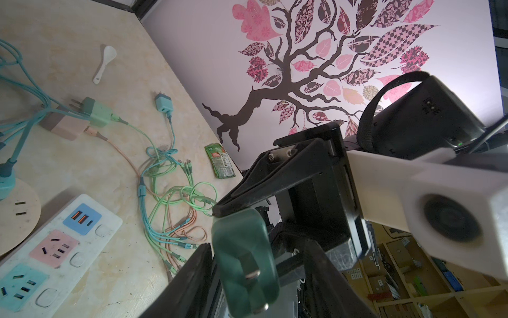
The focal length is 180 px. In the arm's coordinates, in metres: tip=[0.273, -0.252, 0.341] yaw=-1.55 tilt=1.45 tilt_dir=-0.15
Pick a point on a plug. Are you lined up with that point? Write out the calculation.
Plug: pixel (245, 264)
Spot straight below the gripper: (255, 253)
Error right in the picture ~ -0.011 m
Error up in the picture ~ -0.009 m
Picture right, in the arm's axes = (cos(yaw), sin(yaw)) = (cos(-1.55), sin(-1.55)) = (0.021, -1.000)
Picture up, in the arm's axes = (-sin(yaw), cos(yaw)) = (1.000, 0.021)
Move = error right * picture right + error up * picture up = -0.011 * (0.021, -1.000) + (-0.009) * (1.000, 0.021) = (-0.009, 0.011) m
New position = tip + move = (0.273, -0.252) + (-0.009, 0.011) = (0.264, -0.241) m
Distance to move = sqrt((-0.009)**2 + 0.011**2) = 0.014 m
Lined up (within 0.02 m)? 0.014 < 0.02, so yes
